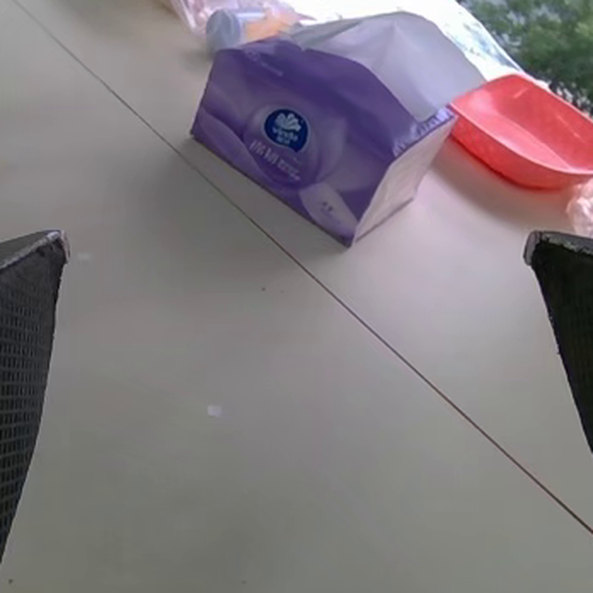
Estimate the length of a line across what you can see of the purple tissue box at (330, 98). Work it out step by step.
True span ≈ 10.6 cm
Edges: (269, 191), (388, 12)
Span in the image = √((388 - 269)² + (191 - 12)²) = 215 px
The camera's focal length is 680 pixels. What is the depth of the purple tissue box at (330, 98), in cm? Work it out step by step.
Distance from the camera = focal length · true span / span in the image = 680 · 10.6 / 215 = 33.5 cm
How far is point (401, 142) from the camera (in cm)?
30.5
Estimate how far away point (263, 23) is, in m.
0.438
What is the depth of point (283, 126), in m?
0.341
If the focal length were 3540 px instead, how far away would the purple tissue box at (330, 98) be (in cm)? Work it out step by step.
Distance from the camera = focal length · true span / span in the image = 3540 · 10.6 / 215 = 174.5 cm
